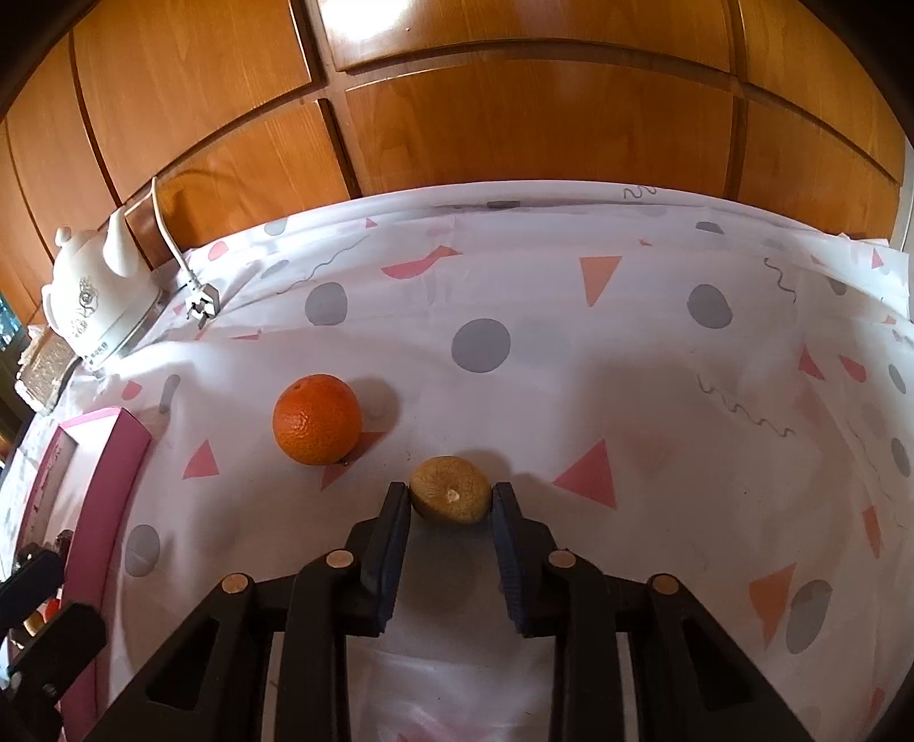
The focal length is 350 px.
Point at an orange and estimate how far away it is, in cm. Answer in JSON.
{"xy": [317, 420], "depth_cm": 13.0}
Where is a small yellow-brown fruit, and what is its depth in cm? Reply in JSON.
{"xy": [452, 491], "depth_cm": 11.2}
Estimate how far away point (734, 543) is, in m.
0.092
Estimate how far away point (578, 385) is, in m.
0.152
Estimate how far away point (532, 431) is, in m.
0.143
